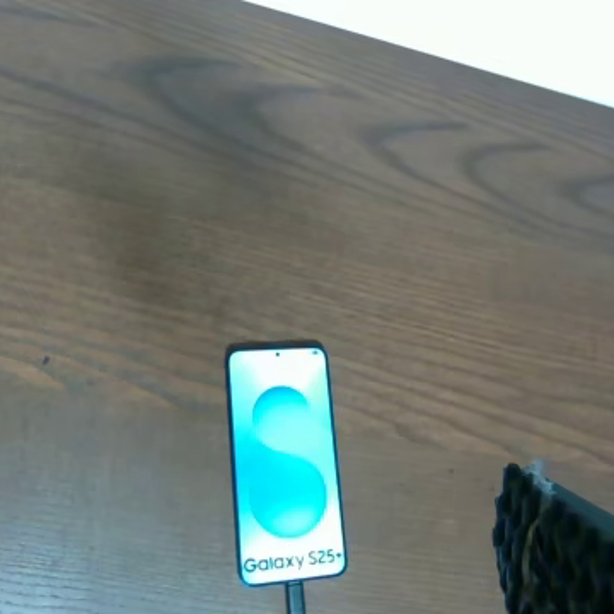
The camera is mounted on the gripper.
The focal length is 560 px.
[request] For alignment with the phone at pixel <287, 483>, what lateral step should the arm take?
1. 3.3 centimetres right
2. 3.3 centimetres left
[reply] 1
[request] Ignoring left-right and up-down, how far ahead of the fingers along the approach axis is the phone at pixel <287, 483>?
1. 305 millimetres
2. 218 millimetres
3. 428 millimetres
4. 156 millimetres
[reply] 2
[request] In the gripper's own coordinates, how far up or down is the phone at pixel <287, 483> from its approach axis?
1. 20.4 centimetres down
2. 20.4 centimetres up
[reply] 1
